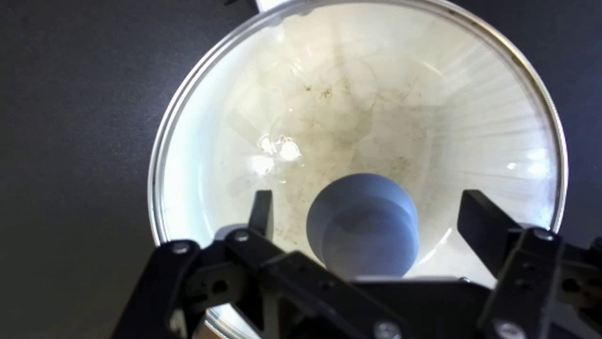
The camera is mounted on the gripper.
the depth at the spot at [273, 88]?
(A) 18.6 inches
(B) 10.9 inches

B

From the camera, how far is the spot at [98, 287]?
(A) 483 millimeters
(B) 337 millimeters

B

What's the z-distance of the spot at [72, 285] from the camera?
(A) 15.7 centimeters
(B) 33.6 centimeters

B

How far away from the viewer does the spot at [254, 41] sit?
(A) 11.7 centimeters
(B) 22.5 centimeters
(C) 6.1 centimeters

B

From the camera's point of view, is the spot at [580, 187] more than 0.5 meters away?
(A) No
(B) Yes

A

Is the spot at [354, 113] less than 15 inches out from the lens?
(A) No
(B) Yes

B

